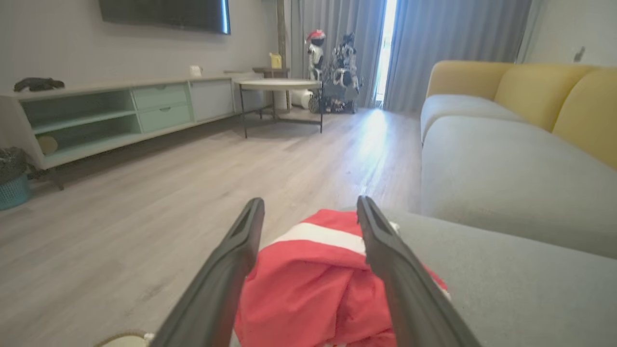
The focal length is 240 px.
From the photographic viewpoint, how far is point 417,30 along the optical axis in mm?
3070

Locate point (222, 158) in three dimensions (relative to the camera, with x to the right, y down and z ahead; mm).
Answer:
(-620, -182, 1686)

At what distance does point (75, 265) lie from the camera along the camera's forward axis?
2.541 feet

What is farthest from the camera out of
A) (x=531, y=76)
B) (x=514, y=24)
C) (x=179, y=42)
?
(x=514, y=24)

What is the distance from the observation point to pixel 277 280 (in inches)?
7.90

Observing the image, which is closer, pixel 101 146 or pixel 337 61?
pixel 101 146

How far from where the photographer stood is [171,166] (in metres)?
1.562

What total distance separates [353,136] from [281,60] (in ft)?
5.440

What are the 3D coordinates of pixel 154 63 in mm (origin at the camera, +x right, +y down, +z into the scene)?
(-1284, -1003, 1899)

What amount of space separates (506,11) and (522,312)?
12.762 feet

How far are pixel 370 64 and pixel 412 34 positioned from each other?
642 millimetres

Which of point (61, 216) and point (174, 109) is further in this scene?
point (174, 109)

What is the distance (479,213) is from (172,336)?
640 millimetres

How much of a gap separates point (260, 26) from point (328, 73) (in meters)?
1.090

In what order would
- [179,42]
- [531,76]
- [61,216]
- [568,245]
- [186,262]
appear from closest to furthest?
[568,245]
[186,262]
[61,216]
[531,76]
[179,42]

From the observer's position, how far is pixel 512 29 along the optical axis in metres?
2.691

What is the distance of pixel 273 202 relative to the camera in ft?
3.840

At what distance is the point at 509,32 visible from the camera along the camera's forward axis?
2.712 meters

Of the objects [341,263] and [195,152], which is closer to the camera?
[341,263]

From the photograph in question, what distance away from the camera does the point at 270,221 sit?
1025mm

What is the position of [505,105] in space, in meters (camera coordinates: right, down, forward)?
(1.644, -0.654, 1.902)

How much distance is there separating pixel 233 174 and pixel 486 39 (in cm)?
349.3

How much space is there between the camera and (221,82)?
2.141 meters
